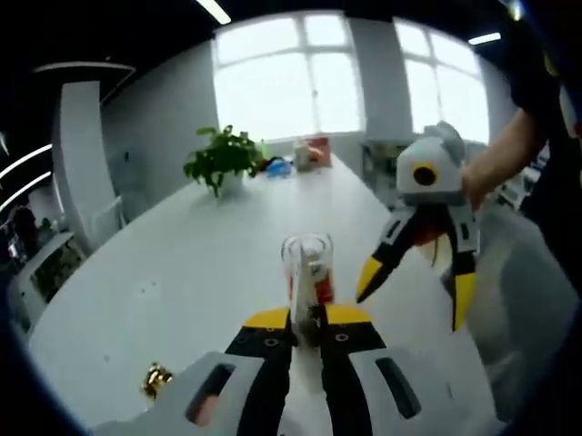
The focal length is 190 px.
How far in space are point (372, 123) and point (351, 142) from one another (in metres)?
0.372

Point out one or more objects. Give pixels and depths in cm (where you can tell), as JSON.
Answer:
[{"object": "potted plant", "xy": [223, 156], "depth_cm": 74.4}, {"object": "pump bottle", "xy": [307, 264]}]

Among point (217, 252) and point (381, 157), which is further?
point (381, 157)

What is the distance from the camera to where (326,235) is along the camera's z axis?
18.03 inches

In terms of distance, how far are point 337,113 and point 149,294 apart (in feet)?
7.830

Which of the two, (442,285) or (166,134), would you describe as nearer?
(442,285)

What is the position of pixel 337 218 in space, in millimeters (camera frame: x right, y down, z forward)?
(120, 4, 539)

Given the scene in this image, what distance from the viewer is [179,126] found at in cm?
205.0

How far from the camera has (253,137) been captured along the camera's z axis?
2.179 meters

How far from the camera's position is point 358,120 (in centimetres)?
206.4

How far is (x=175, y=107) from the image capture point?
1934 mm

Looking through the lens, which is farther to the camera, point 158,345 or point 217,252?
point 217,252

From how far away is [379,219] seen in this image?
1.638ft

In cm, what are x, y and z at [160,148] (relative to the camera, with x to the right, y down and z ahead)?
(-194.1, -98.7, 215.5)

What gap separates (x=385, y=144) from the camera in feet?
6.163

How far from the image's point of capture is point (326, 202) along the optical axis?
0.659 m

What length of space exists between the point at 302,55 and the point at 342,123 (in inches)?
39.66

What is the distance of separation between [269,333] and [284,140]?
229.5 centimetres
